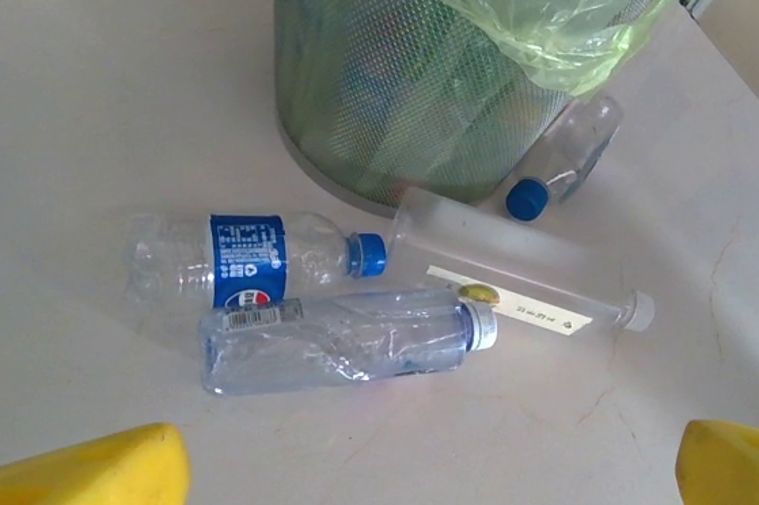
Along the camera's axes, how far is it from the crushed bottle at (x=341, y=341) to the blue-labelled bottle at (x=246, y=259) in each of left/right, up/down and forward/back? 0.055 m to the left / 0.047 m up / 0.001 m back
Taking the bin at (x=383, y=75) as the fixed target, in which direction, right or left, must the blue-labelled bottle at (x=246, y=259) travel within the frame? Right
can you tell me if the bin at (x=383, y=75) is down or up from the blue-labelled bottle at (x=246, y=259) in the picture? Up
